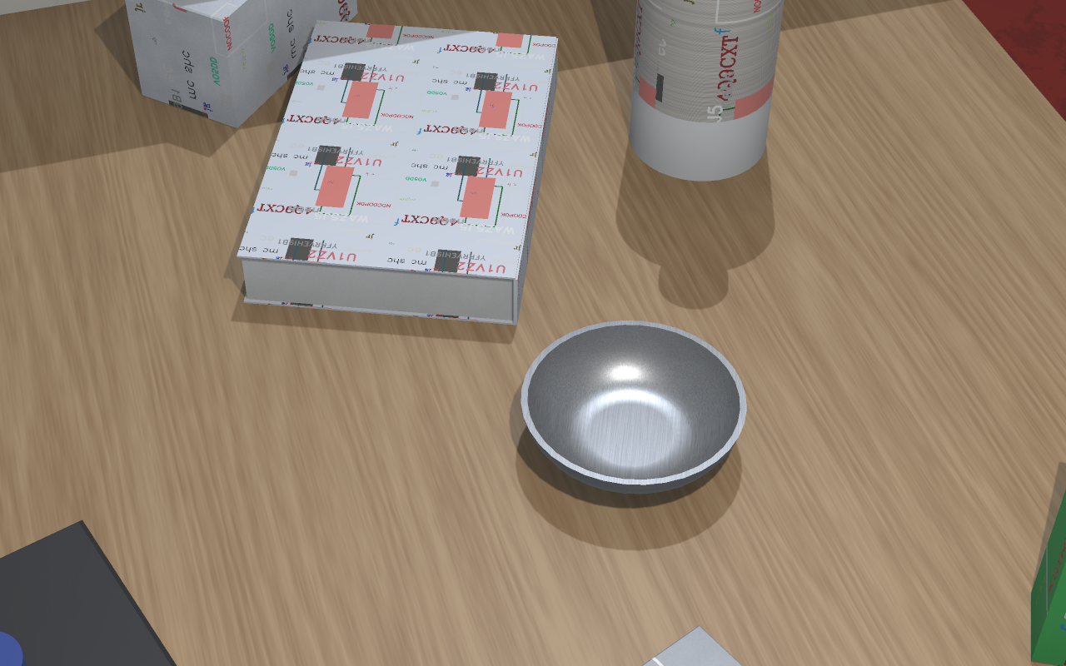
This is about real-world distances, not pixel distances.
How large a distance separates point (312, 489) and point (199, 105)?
28.7cm

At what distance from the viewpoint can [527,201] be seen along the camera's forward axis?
90.3cm

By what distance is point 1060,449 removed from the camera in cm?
82.8

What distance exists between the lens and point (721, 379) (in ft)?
2.719

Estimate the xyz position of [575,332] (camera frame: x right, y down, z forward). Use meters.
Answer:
(0.020, 0.000, 0.840)

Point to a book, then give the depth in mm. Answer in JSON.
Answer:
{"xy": [405, 174], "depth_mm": 917}

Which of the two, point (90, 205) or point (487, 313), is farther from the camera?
point (90, 205)

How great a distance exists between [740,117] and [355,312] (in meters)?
0.230

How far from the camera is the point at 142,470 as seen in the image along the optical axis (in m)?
0.814

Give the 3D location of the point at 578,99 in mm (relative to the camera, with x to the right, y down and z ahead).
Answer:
(26, -133, 1016)

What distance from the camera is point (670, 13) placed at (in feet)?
2.946

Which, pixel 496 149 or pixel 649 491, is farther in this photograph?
pixel 496 149

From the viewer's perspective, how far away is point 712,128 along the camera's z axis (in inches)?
37.00

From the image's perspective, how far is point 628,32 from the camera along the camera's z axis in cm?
106.4

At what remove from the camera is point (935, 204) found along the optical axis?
3.126ft

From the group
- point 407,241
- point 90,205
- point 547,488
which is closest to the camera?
point 547,488

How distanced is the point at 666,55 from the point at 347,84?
0.587 feet

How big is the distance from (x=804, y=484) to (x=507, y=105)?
27.9 cm
